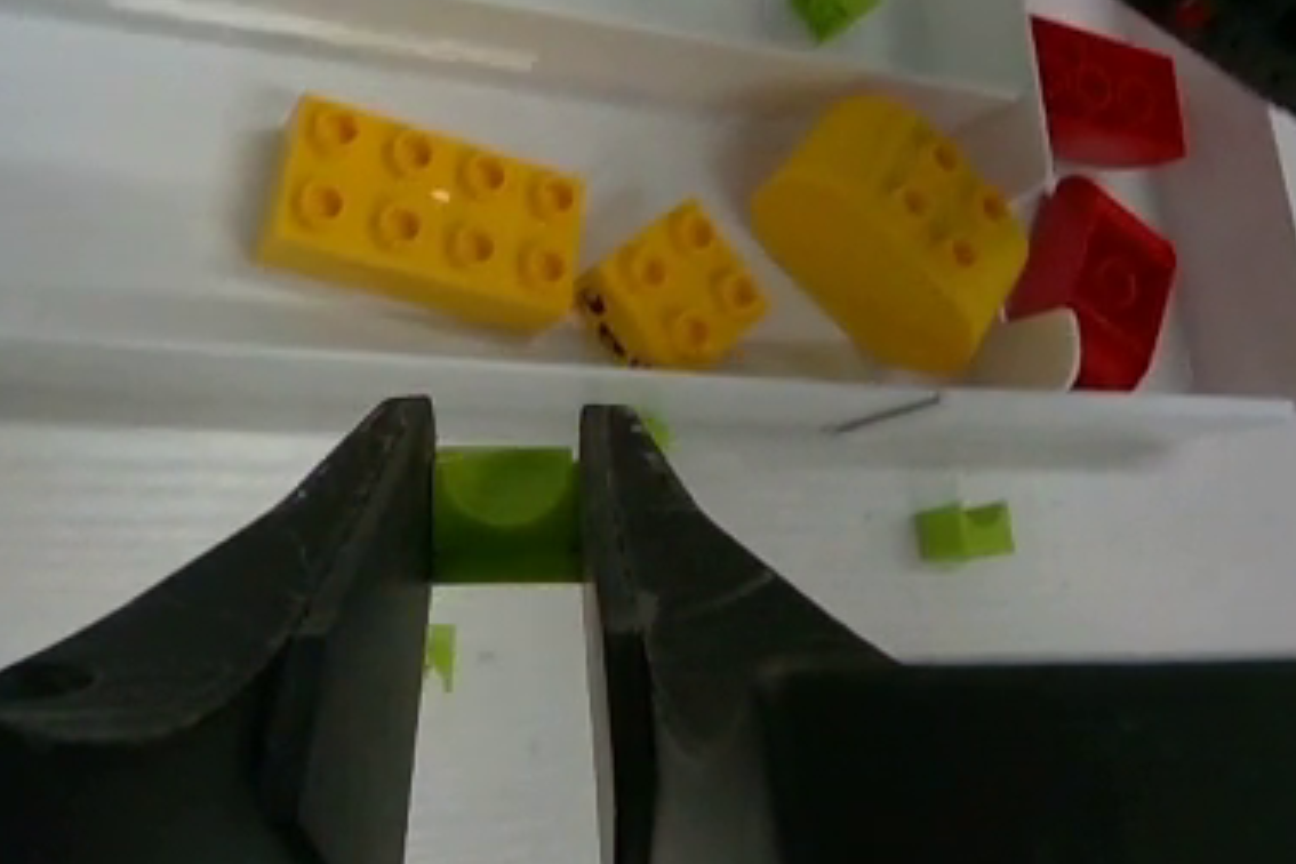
### Of right or left, which half of the picture contains the part of the white tray at pixel 104,12?
Left

### Swinging the camera right or left: which one points it more at the white tray at pixel 104,12?
Left

